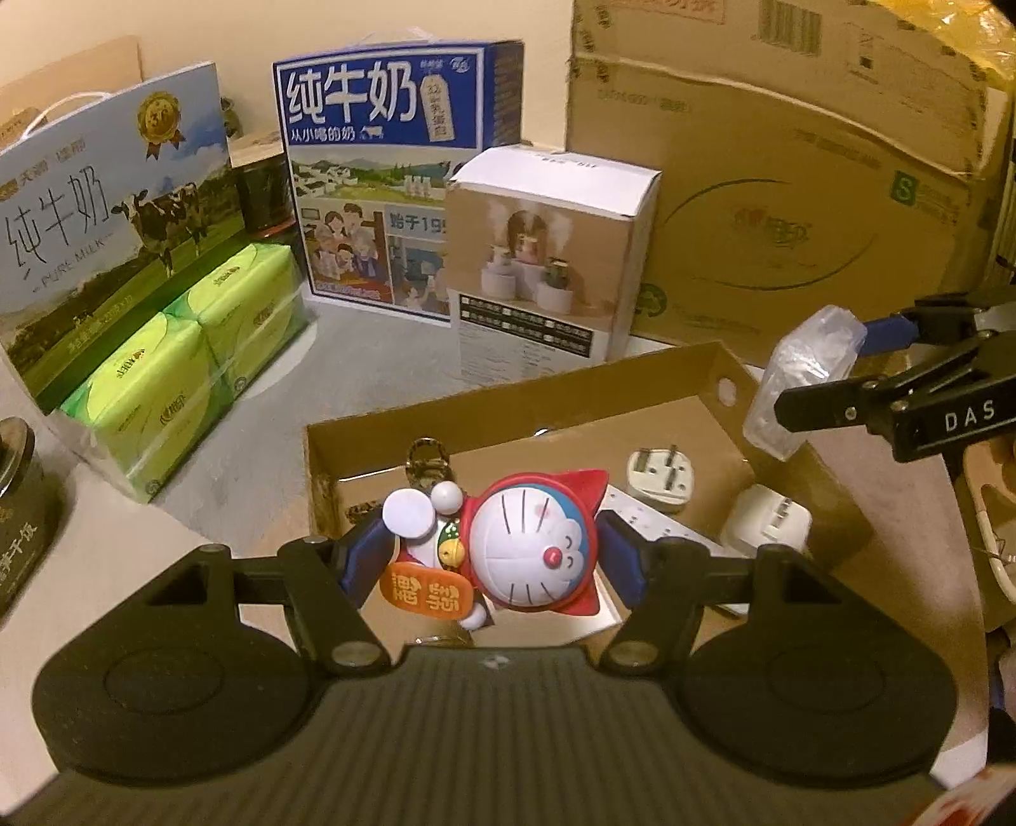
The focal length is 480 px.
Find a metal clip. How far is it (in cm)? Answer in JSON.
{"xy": [429, 455], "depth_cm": 32.7}
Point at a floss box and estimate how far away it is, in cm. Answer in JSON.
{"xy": [804, 382], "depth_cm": 17.3}
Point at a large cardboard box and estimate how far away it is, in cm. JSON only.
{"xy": [794, 191], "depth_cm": 31.6}
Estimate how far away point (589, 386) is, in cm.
35.6
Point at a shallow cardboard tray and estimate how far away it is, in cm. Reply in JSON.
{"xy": [508, 407], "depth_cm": 34.2}
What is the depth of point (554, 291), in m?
0.323
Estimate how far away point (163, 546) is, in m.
0.286
